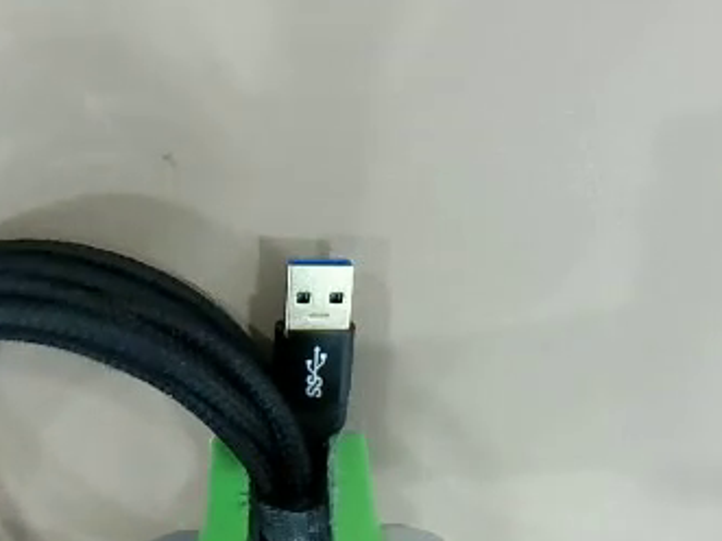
**I'd like the distance from the camera to the USB plug located at (x=317, y=317). A rough figure will do.**
I'd estimate 14cm.

**How far away does the point at (x=657, y=182) sit from the point where this was shot? A rough figure will do.**
Close to 15cm.

**how far is it the USB plug located at (x=317, y=317) to the point at (x=657, y=182)
A rough figure will do.**
My estimate is 7cm.

